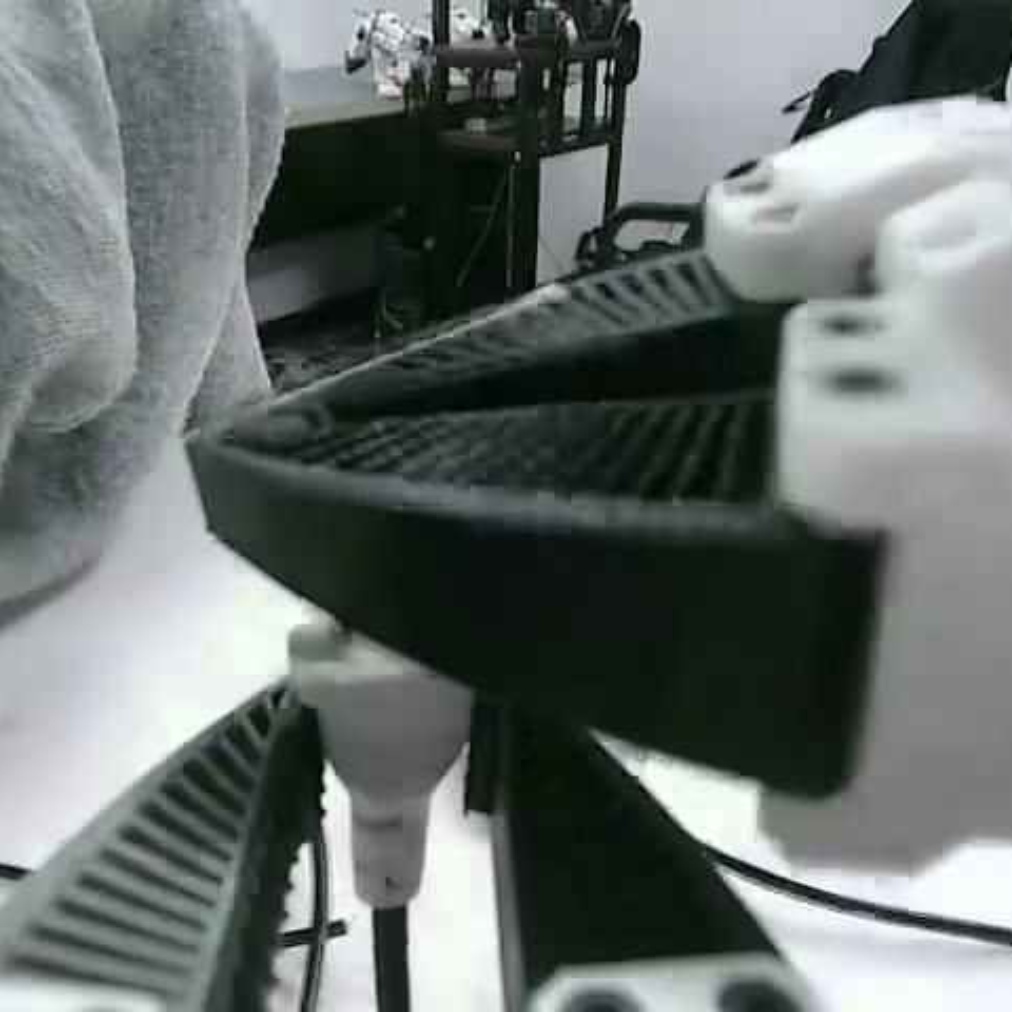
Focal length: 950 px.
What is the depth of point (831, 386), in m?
0.06
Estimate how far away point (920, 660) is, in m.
0.06
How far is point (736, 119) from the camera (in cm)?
262.3
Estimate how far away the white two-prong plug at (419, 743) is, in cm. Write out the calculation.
Physical size: about 1.8 cm
Edges: (336, 769), (469, 728)
Apparent size = sqrt((469 - 336)^2 + (769 - 728)^2) = 139 px
Depth = focal length * physical size / apparent size = 950 * 1.8 / 139 = 12.3 cm
